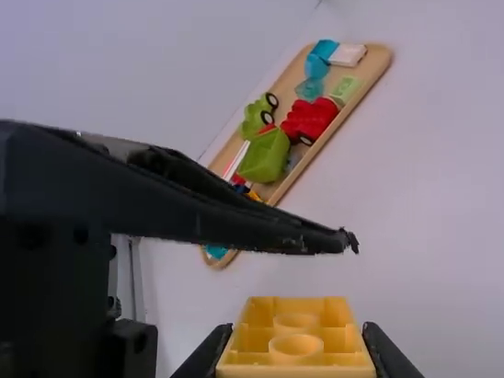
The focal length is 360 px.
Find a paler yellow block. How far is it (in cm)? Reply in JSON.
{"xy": [295, 360], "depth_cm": 7.9}
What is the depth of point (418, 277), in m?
0.274
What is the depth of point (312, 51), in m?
0.583
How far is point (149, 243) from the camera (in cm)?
74.6
